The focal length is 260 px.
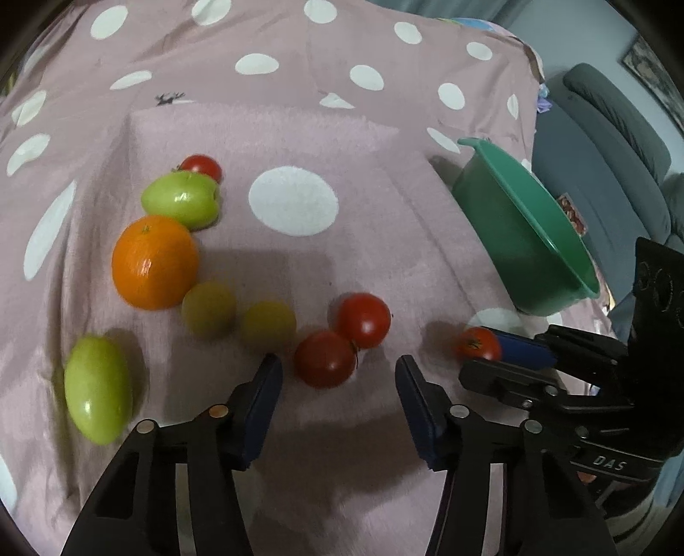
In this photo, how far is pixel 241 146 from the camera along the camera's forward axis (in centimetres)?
18.2

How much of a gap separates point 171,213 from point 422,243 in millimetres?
169

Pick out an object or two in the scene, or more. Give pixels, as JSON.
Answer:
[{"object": "grey sofa", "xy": [615, 141]}]

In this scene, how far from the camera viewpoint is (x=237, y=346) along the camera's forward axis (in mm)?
123

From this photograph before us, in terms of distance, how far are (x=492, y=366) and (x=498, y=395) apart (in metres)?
0.015

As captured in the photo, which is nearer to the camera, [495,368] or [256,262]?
[495,368]

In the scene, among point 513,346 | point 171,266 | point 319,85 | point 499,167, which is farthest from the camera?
point 319,85

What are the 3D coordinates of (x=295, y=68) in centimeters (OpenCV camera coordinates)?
(-7.0, -35.3, 30.1)

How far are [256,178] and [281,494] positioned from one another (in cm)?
20.2

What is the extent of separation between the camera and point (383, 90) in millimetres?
374

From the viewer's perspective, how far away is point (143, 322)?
0.352 feet

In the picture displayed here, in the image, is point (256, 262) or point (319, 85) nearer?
point (256, 262)

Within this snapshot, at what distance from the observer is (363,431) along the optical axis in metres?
0.122

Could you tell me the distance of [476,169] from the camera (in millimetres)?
187

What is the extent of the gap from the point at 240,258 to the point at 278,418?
0.301 feet

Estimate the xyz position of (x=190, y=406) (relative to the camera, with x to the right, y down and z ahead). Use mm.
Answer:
(-70, 53, 100)

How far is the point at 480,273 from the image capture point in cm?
17.4

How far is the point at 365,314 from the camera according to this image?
131 mm
